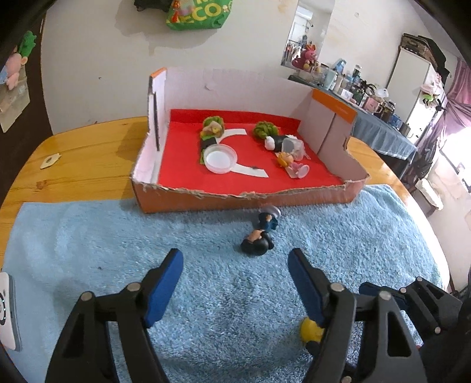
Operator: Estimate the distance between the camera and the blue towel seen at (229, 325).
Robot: 117 mm
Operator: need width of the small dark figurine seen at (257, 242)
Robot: 28 mm
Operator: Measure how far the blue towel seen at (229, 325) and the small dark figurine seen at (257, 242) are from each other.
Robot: 74 mm
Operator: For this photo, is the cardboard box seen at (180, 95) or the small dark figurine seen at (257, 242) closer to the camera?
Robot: the small dark figurine
